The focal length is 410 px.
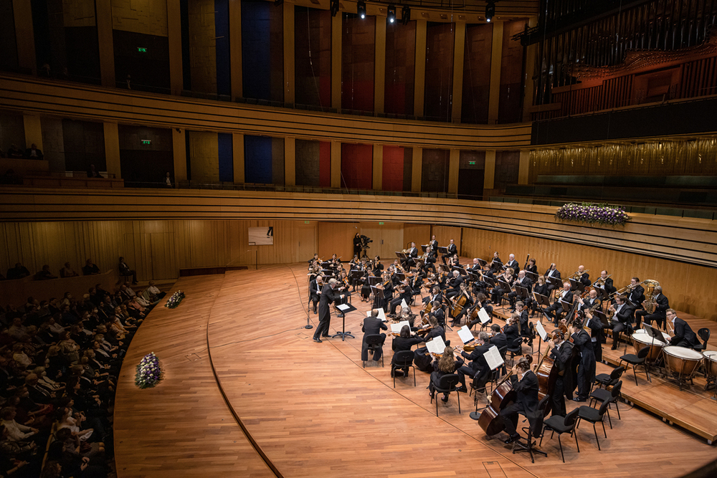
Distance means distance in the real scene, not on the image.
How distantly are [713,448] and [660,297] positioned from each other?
3.76 meters

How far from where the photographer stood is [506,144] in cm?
1895

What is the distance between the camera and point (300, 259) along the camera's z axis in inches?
749

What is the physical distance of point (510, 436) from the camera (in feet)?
19.0

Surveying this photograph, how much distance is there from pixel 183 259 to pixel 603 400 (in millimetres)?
15175

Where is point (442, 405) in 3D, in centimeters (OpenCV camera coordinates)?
(140, 278, 688)

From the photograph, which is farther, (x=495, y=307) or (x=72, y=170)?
(x=72, y=170)

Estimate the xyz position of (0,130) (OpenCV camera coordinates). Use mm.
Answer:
(-12209, -3715, 14117)

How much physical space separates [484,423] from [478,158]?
16.9 m

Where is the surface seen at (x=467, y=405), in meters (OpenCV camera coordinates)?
(1.82, 2.79, 6.94)

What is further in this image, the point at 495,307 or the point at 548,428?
the point at 495,307

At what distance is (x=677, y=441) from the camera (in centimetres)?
600

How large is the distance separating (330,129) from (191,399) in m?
13.5

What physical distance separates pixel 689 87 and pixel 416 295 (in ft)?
35.2

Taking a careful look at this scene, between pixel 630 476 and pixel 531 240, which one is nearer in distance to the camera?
pixel 630 476

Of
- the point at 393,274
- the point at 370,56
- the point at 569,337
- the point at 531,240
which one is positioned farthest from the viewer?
the point at 370,56

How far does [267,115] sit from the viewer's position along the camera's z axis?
17328 millimetres

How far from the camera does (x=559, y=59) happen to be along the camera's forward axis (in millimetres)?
17172

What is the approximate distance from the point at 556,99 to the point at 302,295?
13376 millimetres

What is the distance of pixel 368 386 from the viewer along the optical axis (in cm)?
752

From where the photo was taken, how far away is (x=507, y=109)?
20.0 meters

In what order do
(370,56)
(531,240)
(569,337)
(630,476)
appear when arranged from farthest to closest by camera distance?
(370,56)
(531,240)
(569,337)
(630,476)

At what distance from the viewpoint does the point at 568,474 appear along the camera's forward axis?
5.31 metres
